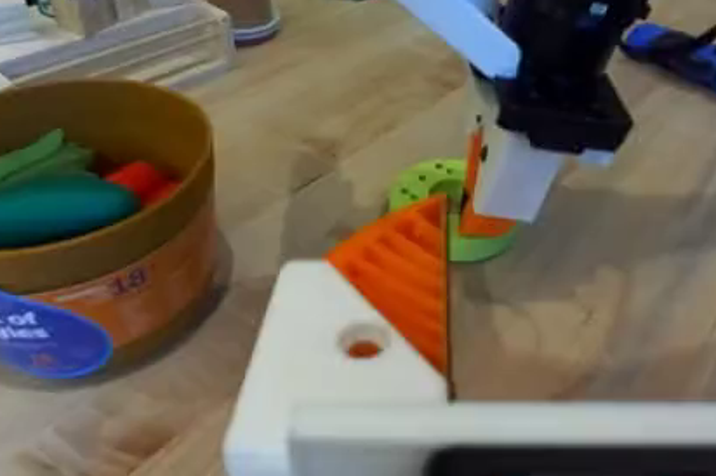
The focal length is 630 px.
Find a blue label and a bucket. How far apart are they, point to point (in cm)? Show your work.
Blue label: at (42, 339), depth ≈ 27.6 cm
Bucket: at (73, 304), depth ≈ 26.7 cm
Offset across the image ≈ 2.6 cm
Depth offset = 27.6 - 26.7 = 0.9 cm
Total distance = √(offset across the image² + depth offset²) = √(2.6² + 0.9²) = 2.8 cm
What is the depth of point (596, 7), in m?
0.28
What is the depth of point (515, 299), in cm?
37.8
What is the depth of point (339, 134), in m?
0.50
